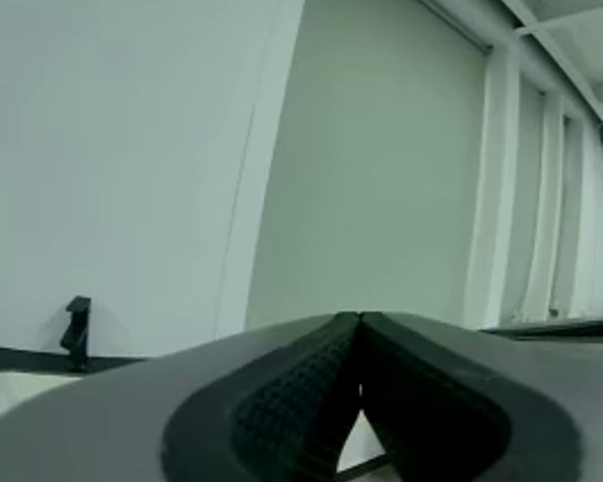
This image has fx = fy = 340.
Seen from the camera, of pixel (310, 271) and pixel (171, 57) the further one is pixel (310, 271).
The camera's distance to pixel (94, 358) comes out to ninety-three centimetres.
The range from the camera to pixel (94, 123) is eighty-four centimetres.
Between pixel (444, 219) and pixel (567, 146), the object deeper in the scene is pixel (567, 146).
Pixel (94, 123) lies at a distance from pixel (415, 292) of about one hundred sixty-eight centimetres.
From where the picture was taken, pixel (415, 292) is about one hundred eighty-seven centimetres away.
